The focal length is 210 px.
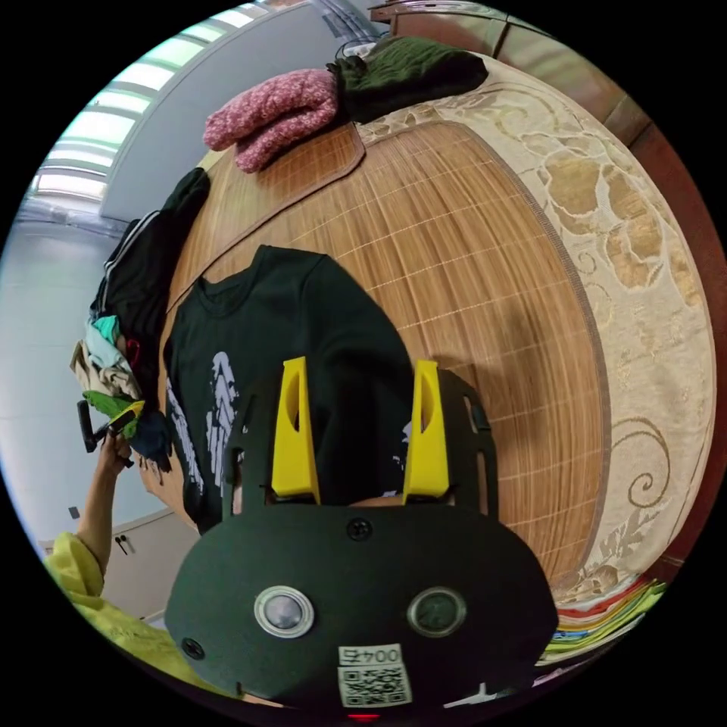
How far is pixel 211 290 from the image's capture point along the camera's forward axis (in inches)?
8.97

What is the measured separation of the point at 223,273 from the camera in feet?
0.732
